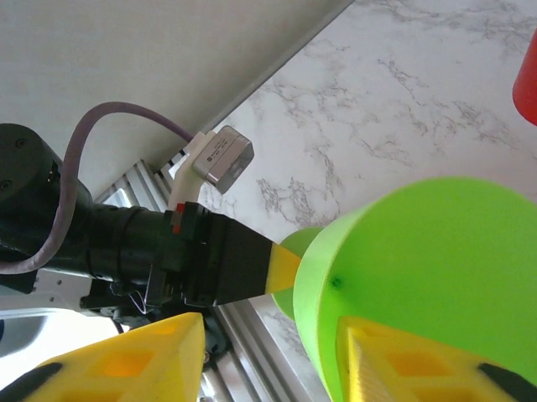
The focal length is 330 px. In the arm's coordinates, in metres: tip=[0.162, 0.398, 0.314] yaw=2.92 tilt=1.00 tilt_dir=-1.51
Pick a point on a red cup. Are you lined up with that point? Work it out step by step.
Red cup: at (524, 88)
Going straight down, the gripper lands at: (391, 372)
Offset right in the picture ≈ 0.137 m
Offset up in the picture ≈ 0.171 m
Picture right, in the arm's axes = (cos(yaw), sin(yaw)) = (cos(2.92), sin(2.92)) = (-0.976, 0.220)
Picture up, in the arm's axes = (-sin(yaw), cos(yaw)) = (-0.220, -0.976)
Move = offset right × picture right + offset up × picture up = 0.137 × (-0.976, 0.220) + 0.171 × (-0.220, -0.976) = (-0.171, -0.137) m
New position = tip + move = (0.162, 0.398) + (-0.171, -0.137) = (-0.009, 0.261) m
Length of the move = √((-0.171)² + (-0.137)²) = 0.219 m
Lined up (within 0.02 m)? 0.219 ≥ 0.02, so no
